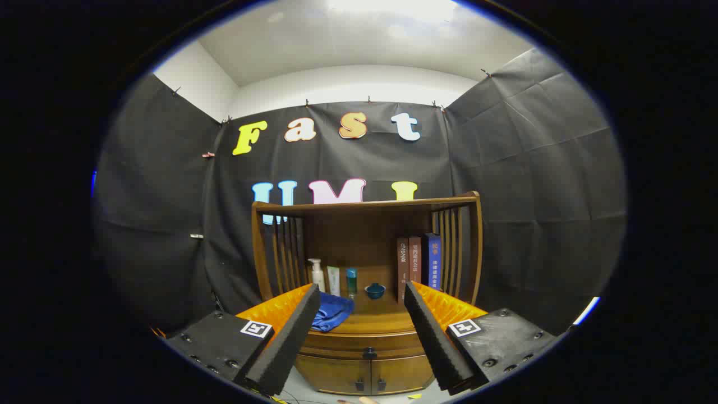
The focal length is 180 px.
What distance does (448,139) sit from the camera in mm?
1123

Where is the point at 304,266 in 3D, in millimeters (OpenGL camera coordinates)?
(-230, -260, -674)

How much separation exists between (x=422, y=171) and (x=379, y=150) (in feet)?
1.012

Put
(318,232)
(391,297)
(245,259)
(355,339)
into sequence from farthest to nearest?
(245,259) → (318,232) → (391,297) → (355,339)

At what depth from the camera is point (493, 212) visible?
78.6 centimetres

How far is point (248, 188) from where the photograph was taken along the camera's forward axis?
3.341 feet

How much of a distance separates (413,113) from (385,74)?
0.569 m

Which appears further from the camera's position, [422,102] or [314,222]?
[422,102]

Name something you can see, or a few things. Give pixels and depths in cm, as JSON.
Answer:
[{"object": "small dark blue bowl", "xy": [374, 291], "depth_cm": 56.8}, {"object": "wooden cabinet", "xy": [364, 336], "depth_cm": 34.1}, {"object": "blue cloth", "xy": [332, 312], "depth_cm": 40.3}, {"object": "white pump bottle", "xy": [317, 273], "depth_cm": 62.0}, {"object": "teal bottle", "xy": [351, 281], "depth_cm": 61.6}]

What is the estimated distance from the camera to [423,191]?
1.071m

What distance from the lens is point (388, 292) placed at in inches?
24.54

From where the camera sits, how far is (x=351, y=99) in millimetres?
1125

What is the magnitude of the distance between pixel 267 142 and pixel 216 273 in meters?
1.142

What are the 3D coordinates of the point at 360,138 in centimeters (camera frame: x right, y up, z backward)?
(-1.2, 52.1, -108.9)

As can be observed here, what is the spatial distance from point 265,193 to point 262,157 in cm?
28.5

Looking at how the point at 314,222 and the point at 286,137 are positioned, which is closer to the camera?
the point at 314,222

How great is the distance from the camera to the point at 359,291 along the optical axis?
644 millimetres

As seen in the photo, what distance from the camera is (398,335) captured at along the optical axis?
34.0 cm
